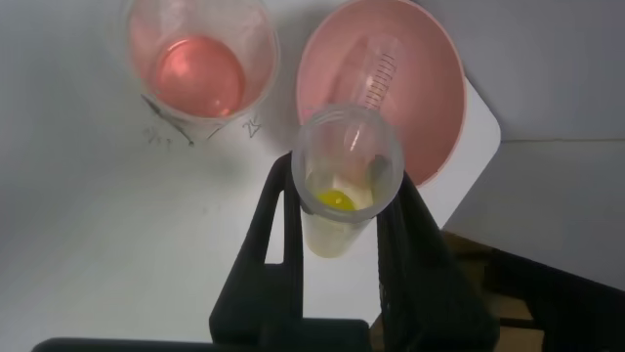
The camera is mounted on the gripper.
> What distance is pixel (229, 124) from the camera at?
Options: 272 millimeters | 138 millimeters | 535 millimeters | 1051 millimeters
272 millimeters
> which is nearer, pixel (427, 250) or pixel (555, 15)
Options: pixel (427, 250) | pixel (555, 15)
pixel (427, 250)
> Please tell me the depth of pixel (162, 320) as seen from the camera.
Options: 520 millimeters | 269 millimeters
269 millimeters
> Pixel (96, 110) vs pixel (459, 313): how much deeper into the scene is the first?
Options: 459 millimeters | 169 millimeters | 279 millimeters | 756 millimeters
169 millimeters
